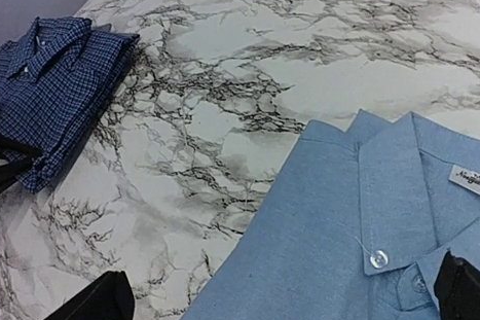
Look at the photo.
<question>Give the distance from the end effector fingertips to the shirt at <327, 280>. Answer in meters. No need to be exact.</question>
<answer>0.13</answer>
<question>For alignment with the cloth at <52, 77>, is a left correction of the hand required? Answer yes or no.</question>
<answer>Yes.</answer>
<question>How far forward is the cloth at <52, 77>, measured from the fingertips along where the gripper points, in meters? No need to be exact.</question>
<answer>0.31</answer>
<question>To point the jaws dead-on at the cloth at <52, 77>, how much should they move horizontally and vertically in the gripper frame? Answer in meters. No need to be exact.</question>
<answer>left: 0.28; down: 0.04</answer>
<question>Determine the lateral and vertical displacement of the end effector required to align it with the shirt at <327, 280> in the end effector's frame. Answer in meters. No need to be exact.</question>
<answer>right: 0.03; down: 0.10</answer>
